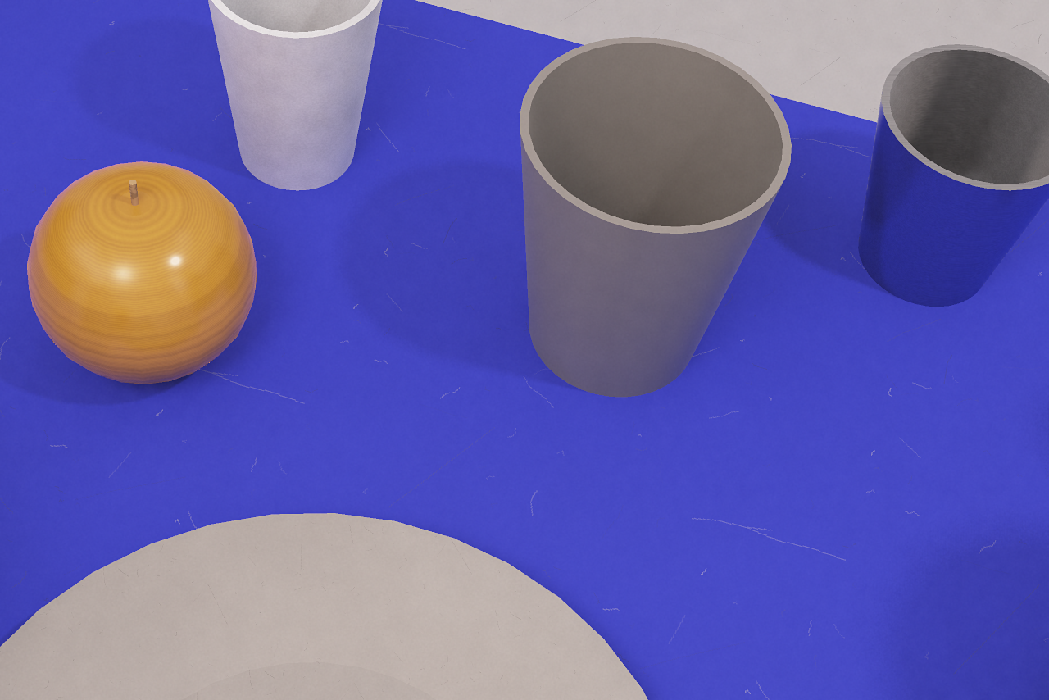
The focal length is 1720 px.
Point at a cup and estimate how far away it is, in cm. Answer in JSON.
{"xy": [647, 167], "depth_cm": 63.9}
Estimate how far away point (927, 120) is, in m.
0.678
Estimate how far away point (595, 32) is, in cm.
175.3
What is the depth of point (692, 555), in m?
0.601
